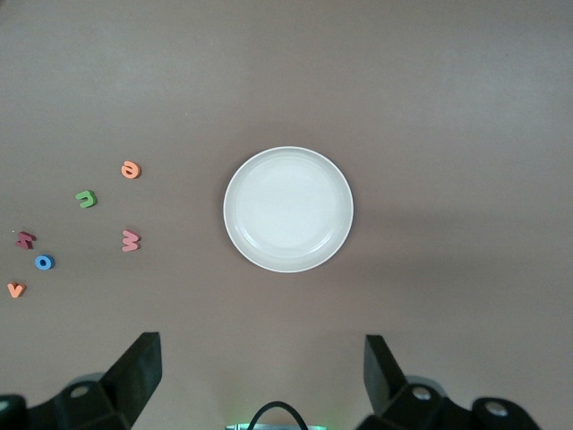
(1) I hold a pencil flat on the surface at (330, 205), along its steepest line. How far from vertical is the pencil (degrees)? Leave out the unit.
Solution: 73
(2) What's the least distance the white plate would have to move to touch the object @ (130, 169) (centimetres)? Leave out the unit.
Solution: 13.6
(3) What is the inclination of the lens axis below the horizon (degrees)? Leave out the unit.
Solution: 76
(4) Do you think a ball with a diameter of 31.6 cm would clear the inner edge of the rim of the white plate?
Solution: No
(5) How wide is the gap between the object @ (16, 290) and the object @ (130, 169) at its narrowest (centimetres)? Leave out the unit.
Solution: 26.5
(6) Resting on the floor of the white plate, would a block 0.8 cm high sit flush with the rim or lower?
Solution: Yes
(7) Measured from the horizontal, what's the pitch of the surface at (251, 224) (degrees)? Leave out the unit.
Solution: 9
